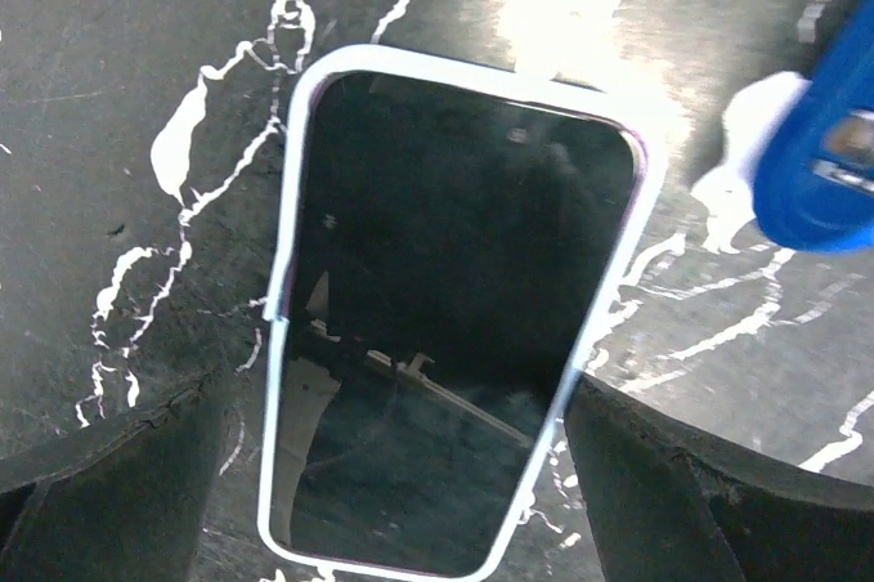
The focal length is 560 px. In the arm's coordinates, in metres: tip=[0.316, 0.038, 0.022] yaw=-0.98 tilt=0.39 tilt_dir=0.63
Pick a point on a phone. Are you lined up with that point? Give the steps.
Phone: at (473, 177)
Going straight down, the gripper lands at: (395, 380)
Error right in the image: about 0.017 m
Error up in the image: about 0.057 m
Image right, in the arm's axes = (cos(yaw), sin(yaw)) = (cos(-0.98), sin(-0.98)) = (0.557, -0.830)
Image up, in the arm's axes = (-sin(yaw), cos(yaw)) = (0.830, 0.557)
Move = error right * image right + error up * image up = 0.017 * (0.557, -0.830) + 0.057 * (0.830, 0.557) = (0.057, 0.018) m
Target = tip + move = (0.316, 0.038) + (0.057, 0.018) = (0.373, 0.056) m
Distance to move = sqrt(0.057^2 + 0.018^2) = 0.060 m
Lined up (within 0.02 m)? 0.060 >= 0.02, so no
